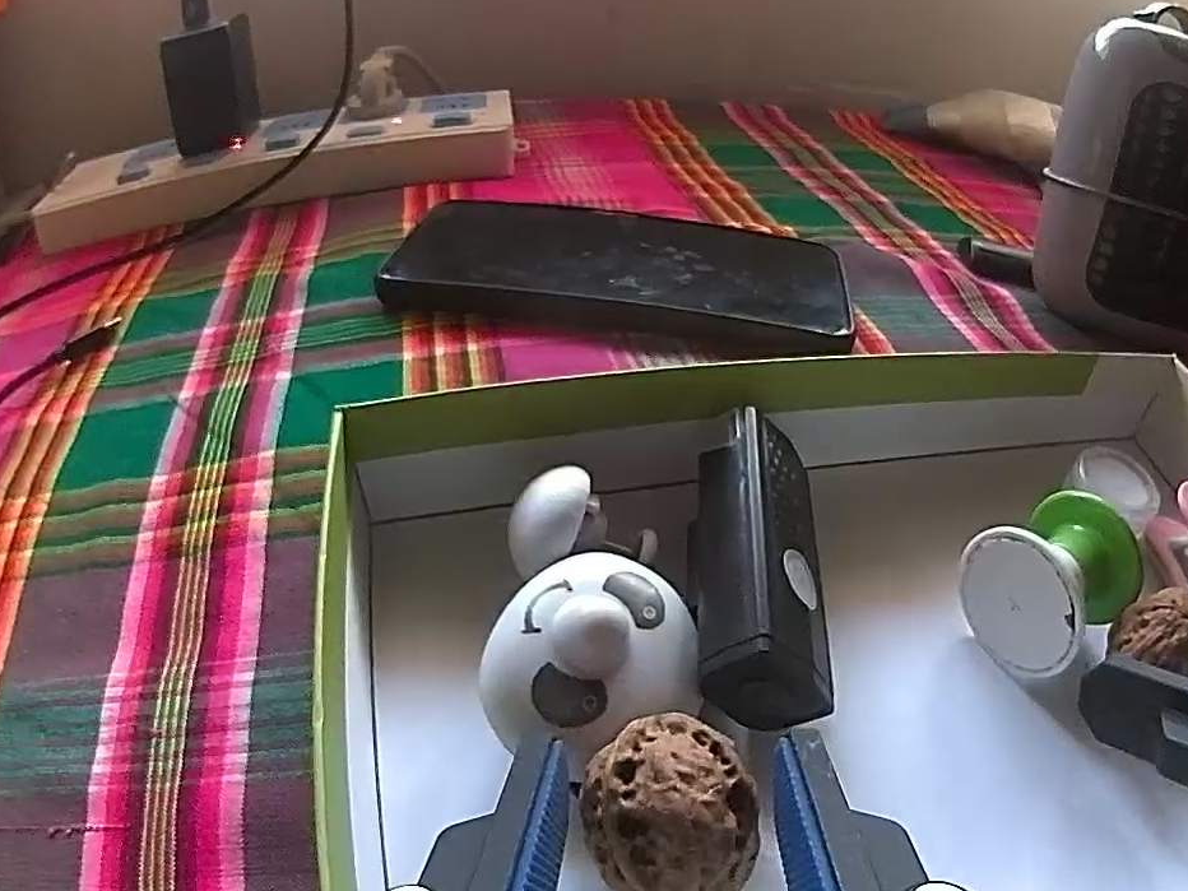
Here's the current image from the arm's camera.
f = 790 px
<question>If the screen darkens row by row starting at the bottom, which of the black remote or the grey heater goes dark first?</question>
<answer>The black remote.</answer>
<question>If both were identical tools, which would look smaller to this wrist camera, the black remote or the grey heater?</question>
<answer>The grey heater.</answer>
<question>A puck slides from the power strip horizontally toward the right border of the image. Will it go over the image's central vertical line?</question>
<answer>Yes.</answer>
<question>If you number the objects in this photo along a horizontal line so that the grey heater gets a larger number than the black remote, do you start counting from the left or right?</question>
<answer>Left.</answer>
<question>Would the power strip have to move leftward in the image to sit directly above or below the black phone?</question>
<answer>No.</answer>
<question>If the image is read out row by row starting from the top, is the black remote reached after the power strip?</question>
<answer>Yes.</answer>
